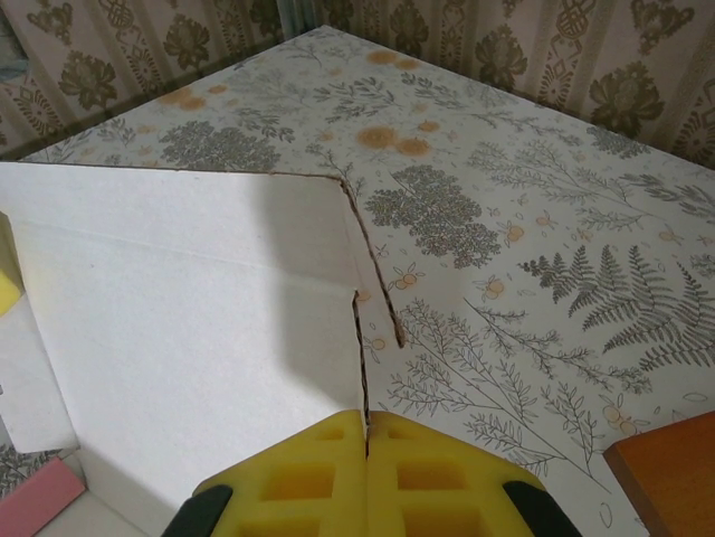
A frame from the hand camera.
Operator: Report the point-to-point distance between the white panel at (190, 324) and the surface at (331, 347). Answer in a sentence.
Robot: The vector from the white panel at (190, 324) to the surface at (331, 347) has a length of 56 millimeters.
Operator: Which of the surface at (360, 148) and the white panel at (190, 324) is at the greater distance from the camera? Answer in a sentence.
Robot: Of the pair the surface at (360, 148) and the white panel at (190, 324), the one farther out is the surface at (360, 148).
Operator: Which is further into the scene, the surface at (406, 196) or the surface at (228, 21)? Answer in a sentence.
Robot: In terms of distance to the camera, between the surface at (406, 196) and the surface at (228, 21) the larger belongs to the surface at (228, 21).
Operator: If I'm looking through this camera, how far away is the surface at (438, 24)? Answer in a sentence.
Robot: Measured from the camera, the surface at (438, 24) is 520 millimeters away.
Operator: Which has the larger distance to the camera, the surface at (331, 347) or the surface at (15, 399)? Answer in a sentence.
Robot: Between the surface at (331, 347) and the surface at (15, 399), the more distant from the lens is the surface at (15, 399).
